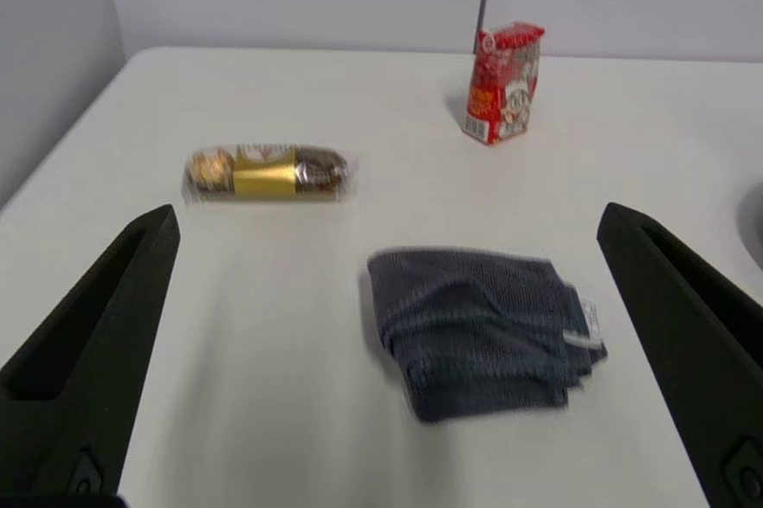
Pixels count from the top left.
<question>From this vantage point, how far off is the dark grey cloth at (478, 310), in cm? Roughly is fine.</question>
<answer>27</answer>
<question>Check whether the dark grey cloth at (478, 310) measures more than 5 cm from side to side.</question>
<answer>Yep.</answer>
